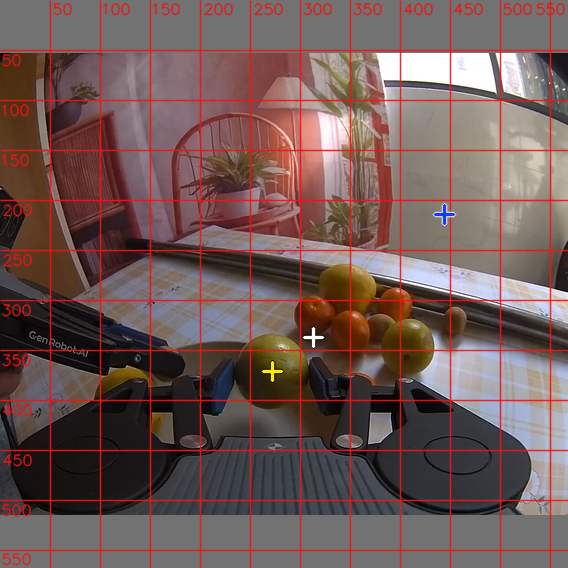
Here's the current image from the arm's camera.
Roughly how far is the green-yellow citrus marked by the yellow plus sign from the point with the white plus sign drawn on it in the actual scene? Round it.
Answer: 14 centimetres
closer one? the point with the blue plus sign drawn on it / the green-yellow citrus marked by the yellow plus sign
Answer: The green-yellow citrus marked by the yellow plus sign
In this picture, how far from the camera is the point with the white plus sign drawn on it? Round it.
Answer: 26 centimetres
